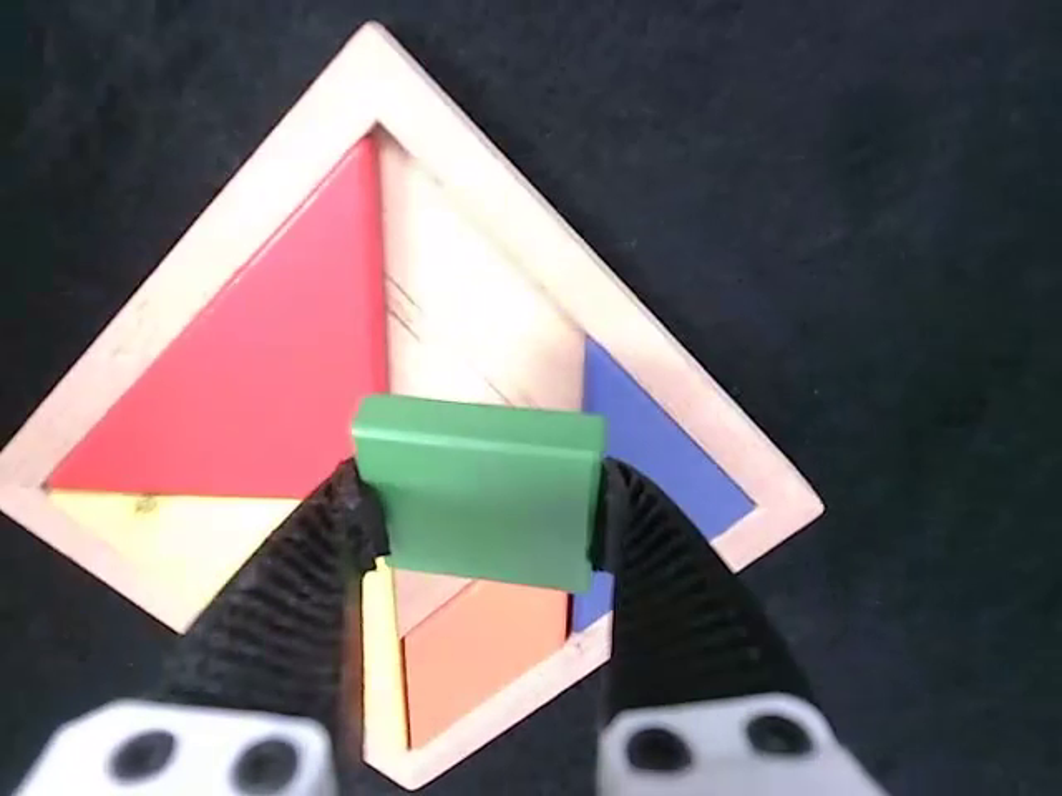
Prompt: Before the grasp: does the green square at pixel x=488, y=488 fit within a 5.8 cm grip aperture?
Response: yes

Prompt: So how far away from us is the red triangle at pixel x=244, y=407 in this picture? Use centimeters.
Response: about 14.4 cm

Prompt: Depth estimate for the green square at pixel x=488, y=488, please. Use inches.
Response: about 4.7 in

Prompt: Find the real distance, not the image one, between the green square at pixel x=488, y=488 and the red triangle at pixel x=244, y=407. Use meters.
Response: about 0.056 m

